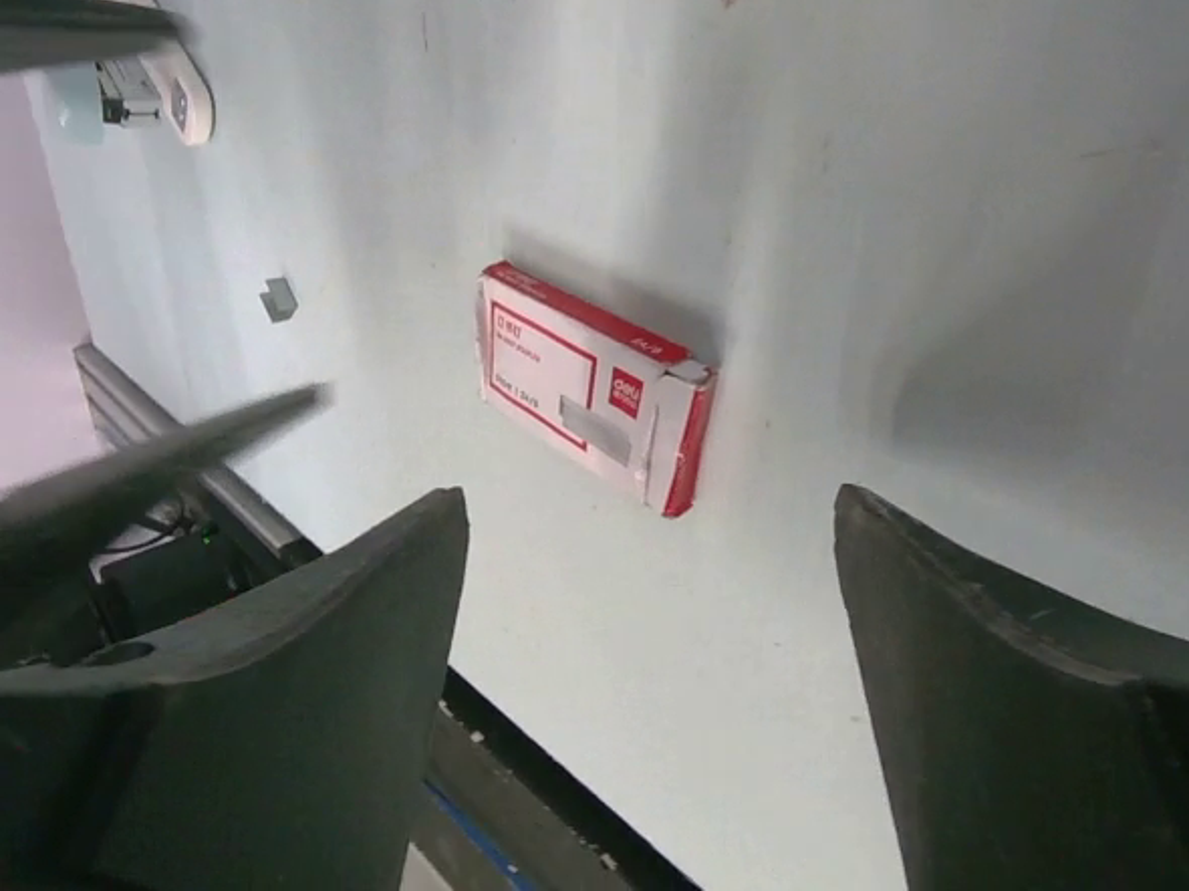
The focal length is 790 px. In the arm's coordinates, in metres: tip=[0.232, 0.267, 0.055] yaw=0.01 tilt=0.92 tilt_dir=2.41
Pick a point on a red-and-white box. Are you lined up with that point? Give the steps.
Red-and-white box: at (615, 396)
Spot straight below the gripper: (754, 455)
Offset right in the picture ≈ -0.033 m
Offset up in the picture ≈ 0.008 m
Picture right, in the arm's axes = (cos(yaw), sin(yaw)) = (cos(0.01), sin(0.01)) = (1.000, 0.010)
Picture up, in the arm's axes = (-sin(yaw), cos(yaw)) = (-0.010, 1.000)
Move = offset right · picture right + offset up · picture up = -0.033 · (1.000, 0.010) + 0.008 · (-0.010, 1.000) = (-0.033, 0.008) m
New position = tip + move = (0.232, 0.267) + (-0.033, 0.008) = (0.199, 0.275) m
Distance to move = √((-0.033)² + 0.008²) = 0.034 m
Lined up (within 0.02 m)? 0.034 ≥ 0.02, so no
